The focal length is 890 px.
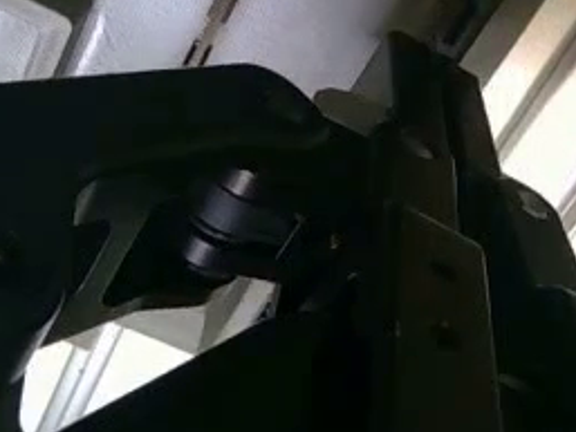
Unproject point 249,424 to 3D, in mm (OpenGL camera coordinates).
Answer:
(-3, -17, -76)

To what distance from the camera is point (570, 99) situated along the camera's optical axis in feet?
0.569

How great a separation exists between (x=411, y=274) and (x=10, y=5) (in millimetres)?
101

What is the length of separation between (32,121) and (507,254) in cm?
5.7

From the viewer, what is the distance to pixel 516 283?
0.339 feet

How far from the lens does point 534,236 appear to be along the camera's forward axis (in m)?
0.111

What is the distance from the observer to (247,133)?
104mm

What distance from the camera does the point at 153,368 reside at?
0.741ft

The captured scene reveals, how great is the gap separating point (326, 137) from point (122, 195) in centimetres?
3.0

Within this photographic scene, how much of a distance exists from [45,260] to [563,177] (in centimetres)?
13.2

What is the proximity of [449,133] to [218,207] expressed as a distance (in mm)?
40

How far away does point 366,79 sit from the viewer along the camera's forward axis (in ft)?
0.504

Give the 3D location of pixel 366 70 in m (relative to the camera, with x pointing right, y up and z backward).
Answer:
(0.014, 0.026, -0.157)

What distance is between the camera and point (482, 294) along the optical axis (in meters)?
0.090

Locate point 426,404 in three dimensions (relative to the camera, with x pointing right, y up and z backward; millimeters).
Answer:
(11, -15, -73)

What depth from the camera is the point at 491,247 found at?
0.111 metres

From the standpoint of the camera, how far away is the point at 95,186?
0.294 ft
